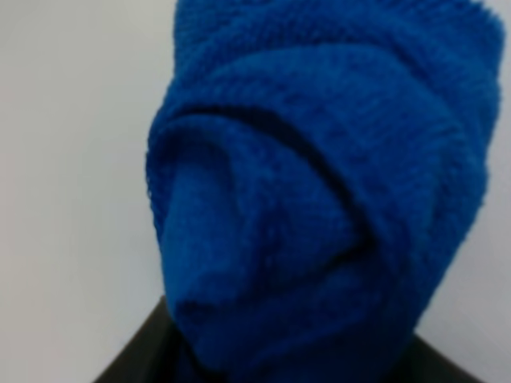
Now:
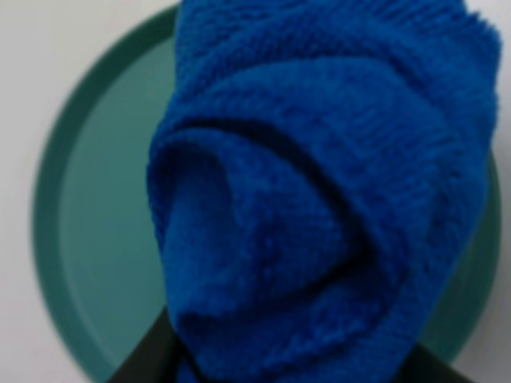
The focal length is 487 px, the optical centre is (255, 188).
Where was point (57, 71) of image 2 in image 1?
out of view
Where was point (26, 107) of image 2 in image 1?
out of view
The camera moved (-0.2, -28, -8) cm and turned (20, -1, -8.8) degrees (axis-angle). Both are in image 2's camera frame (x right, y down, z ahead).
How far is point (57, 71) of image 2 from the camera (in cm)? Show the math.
Match in image 1: out of view, so can't triangulate
Estimated depth: about 31.7 cm
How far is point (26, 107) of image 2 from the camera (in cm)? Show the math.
Match in image 1: out of view, so can't triangulate
Estimated depth: about 31.8 cm
